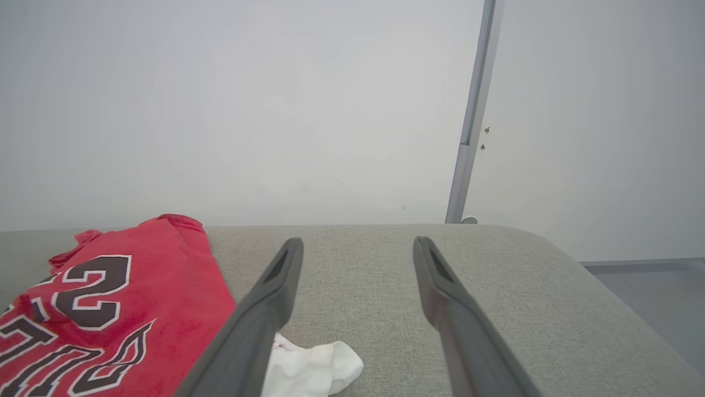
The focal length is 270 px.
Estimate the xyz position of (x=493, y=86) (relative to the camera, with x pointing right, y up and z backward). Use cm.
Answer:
(29.9, 23.4, -56.9)

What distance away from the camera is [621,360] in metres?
0.238

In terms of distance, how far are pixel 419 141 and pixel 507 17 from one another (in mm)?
287

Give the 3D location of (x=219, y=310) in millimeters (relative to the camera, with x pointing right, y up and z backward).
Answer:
(-120, -103, -246)

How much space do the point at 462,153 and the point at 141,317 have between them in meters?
0.614

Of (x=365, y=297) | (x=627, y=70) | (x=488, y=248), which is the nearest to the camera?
(x=365, y=297)

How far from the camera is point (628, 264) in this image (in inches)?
31.72

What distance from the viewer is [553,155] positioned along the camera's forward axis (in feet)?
2.112

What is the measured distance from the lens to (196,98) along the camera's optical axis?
0.498 metres

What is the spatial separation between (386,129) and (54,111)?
0.634m

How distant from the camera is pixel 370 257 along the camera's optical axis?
0.364 meters

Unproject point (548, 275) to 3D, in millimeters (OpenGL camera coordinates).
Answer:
(257, -102, -350)

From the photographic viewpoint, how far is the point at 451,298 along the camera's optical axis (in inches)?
2.92

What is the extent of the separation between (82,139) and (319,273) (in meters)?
0.557

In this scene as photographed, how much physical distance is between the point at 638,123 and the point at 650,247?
42.8cm

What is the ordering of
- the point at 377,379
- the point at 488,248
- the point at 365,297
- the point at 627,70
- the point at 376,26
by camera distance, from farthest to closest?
1. the point at 627,70
2. the point at 376,26
3. the point at 488,248
4. the point at 365,297
5. the point at 377,379

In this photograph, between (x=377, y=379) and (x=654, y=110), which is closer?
(x=377, y=379)

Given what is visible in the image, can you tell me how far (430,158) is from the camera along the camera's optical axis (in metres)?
0.580

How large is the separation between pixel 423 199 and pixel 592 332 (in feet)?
1.269

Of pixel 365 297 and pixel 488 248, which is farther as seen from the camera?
pixel 488 248

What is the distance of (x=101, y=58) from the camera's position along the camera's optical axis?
1.499 feet

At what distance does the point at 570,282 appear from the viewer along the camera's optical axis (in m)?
0.342

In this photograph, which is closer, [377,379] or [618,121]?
[377,379]
